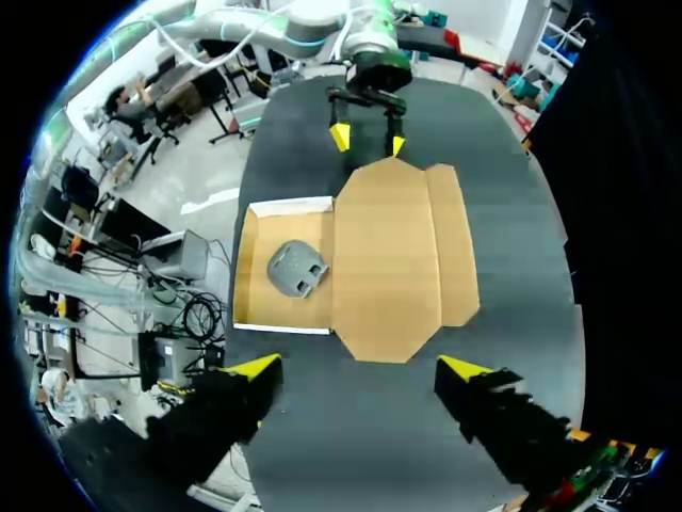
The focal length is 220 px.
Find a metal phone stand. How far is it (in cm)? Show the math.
Position in the image: (296, 268)
Edges: (278, 289), (313, 248)
Span in the image = sqrt((313 - 278)^2 + (289 - 248)^2) = 54 px
Real span ≈ 8.3 cm
Distance = focal length * real span / span in the image = 220 * 8.3 / 54 = 33.8 cm
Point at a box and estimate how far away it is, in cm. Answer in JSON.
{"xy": [257, 293], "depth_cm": 33.3}
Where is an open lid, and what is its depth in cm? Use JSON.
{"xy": [400, 257], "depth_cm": 25.0}
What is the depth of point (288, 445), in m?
0.271
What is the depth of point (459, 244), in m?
0.210
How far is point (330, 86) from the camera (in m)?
0.242
